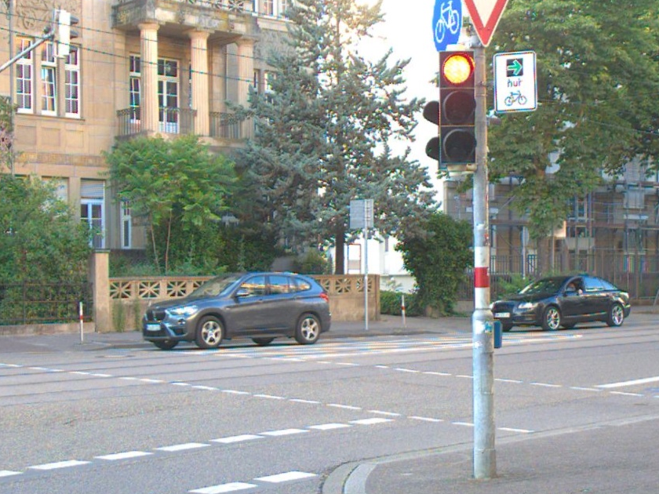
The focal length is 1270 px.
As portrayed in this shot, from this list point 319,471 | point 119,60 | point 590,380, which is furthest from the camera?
point 119,60

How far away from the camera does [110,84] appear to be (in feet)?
133

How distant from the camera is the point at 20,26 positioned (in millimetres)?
38512

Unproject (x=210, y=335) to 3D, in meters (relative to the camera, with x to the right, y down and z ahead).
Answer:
(-2.47, 1.76, 26.32)

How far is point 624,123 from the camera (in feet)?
140

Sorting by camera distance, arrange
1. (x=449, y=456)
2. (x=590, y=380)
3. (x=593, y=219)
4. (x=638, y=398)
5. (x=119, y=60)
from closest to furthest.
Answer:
(x=449, y=456) < (x=638, y=398) < (x=590, y=380) < (x=119, y=60) < (x=593, y=219)

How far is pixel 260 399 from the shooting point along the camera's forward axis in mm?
15760

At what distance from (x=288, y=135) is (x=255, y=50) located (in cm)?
493

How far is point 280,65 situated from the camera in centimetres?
3932

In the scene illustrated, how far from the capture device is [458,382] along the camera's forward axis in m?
18.0

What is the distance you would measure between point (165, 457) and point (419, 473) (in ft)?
7.60

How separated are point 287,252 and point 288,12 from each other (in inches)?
286

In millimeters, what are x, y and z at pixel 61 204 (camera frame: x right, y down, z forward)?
(-7061, -1074, 33459)

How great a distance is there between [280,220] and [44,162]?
741 cm

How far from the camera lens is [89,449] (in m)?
11.4

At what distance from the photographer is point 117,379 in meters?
18.6

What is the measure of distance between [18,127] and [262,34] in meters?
10.6

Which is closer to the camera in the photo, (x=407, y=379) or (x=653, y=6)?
(x=407, y=379)

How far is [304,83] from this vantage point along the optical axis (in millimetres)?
39995

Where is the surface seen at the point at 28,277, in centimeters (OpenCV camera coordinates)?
(-763, 73, 3215)

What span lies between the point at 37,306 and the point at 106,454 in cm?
2171

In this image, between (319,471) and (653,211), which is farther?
(653,211)
